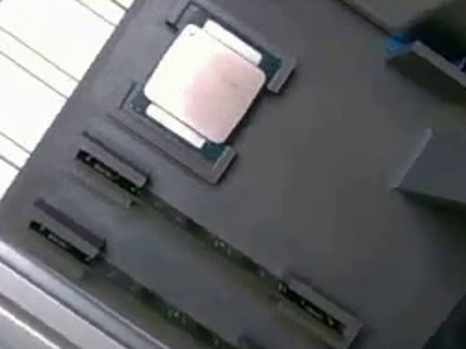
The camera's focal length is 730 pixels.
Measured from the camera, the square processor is 31.1 centimeters away.
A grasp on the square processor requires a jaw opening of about 4.1 centimeters.
